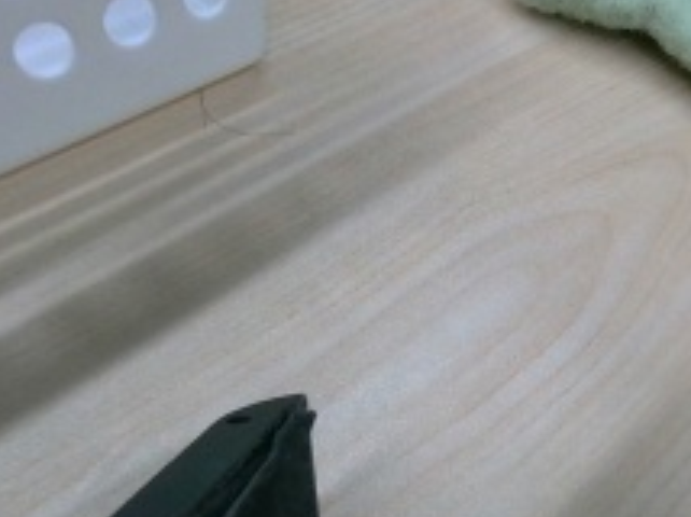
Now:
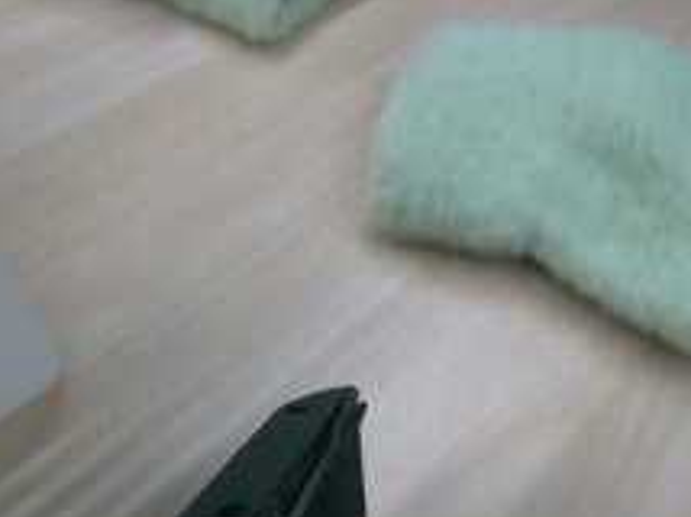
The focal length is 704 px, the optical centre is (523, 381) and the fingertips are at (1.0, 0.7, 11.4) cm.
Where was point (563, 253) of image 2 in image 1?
[675, 23]
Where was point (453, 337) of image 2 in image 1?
[573, 87]
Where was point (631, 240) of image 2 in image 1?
out of view
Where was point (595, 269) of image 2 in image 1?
out of view
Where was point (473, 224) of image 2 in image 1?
out of view
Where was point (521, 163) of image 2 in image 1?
out of view
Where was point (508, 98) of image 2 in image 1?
out of view
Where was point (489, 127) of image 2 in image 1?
out of view
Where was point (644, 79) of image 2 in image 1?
out of view
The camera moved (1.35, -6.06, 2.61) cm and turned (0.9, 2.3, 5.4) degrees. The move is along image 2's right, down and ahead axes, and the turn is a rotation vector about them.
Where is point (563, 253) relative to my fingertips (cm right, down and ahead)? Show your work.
Same point in image 1: (675, 23)
Lens distortion: small
With the camera's turn undone = (675, 23) rotated by (-0.9, -2.3, -5.4) degrees = (611, 28)
Shift in y = 28 - 253 = -225 px
Pixels from centre = 28 - 381 = -353 px
Depth = (focal length * move down - pixels from centre * move ahead) / shift = (704 * (-6.06) - (-353) * 2.61) / (-225) = (-4266.24 - (-921.33)) / (-225) = -3344.91 / (-225) = 14.9 cm
Right of the camera = (x - centre x) * depth / focal length = (563 - 523) * 14.9 / 704 = 0.8 cm
Down from the camera = (y - centre y) * depth / focal length = (253 - 381) * 14.9 / 704 = -2.7 cm
Offset = (right, down, depth) - fingertips = (0.8, -2.7, 14.9) - (1.0, 0.7, 11.4) = (-0.2, -3.4, 3.5) cm
Is that point where the fingertips would close? no
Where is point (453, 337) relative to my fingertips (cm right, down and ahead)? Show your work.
Same point in image 1: (573, 87)
Lens distortion: small
With the camera's turn undone = (573, 87) rotated by (-0.9, -2.3, -5.4) degrees = (517, 98)
Shift in y = 98 - 337 = -239 px
Pixels from centre = 98 - 381 = -283 px
Depth = (focal length * move down - pixels from centre * move ahead) / shift = (704 * (-6.06) - (-283) * 2.61) / (-239) = (-4266.24 - (-738.63)) / (-239) = -3527.61 / (-239) = 14.8 cm
Right of the camera = (x - centre x) * depth / focal length = (453 - 523) * 14.8 / 704 = -1.5 cm
Down from the camera = (y - centre y) * depth / focal length = (337 - 381) * 14.8 / 704 = -0.9 cm
Offset = (right, down, depth) - fingertips = (-1.5, -0.9, 14.8) - (1.0, 0.7, 11.4) = (-2.5, -1.6, 3.4) cm
Is that point where the fingertips would close? no
